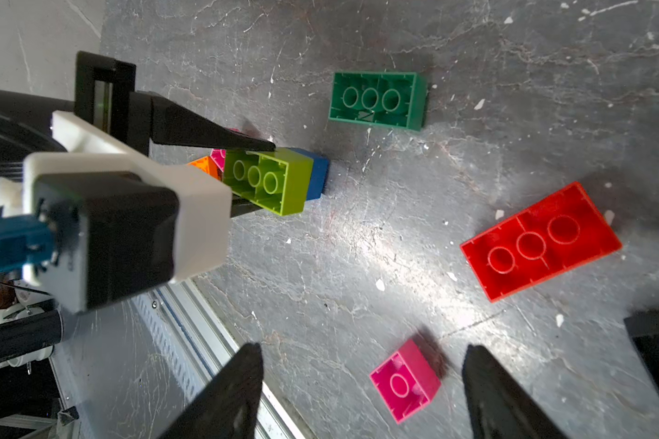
1. In this picture, how far from the camera is the pink brick seen at 406,381, in cm? Use a full sentence.
From where the picture was taken, the pink brick seen at 406,381 is about 19.9 centimetres away.
2. The pink brick seen at 406,381: how far above or below the gripper axis, as the wrist camera sees it, in cm? Use a full sentence.
The vertical component of the pink brick seen at 406,381's offset from the gripper axis, in the wrist image, is 10.8 centimetres down.
3. Measure how far the blue connector seen at 2,244 is from the gripper's fingertips. Answer in cm. Use a full sentence.
Right now, the blue connector seen at 2,244 is 10.2 centimetres from the gripper tips.
4. To center the dark green oblong plastic brick seen at 375,99 on the gripper's axis, what sideways and vertical motion is required, in cm? Use a full sentence.
The horizontal and vertical correction to target the dark green oblong plastic brick seen at 375,99 is 0.4 centimetres right and 3.8 centimetres up.
5. If I'm looking through this camera, how far away is the dark green oblong plastic brick seen at 375,99, in cm? Use a full sentence.
Along the camera's viewing axis, the dark green oblong plastic brick seen at 375,99 is 21.6 centimetres out.
6. How should I move, left or right, to get my gripper in line with the pink brick seen at 406,381? Use a full sentence.
To bring the tool in line with the pink brick seen at 406,381, nudge it right.
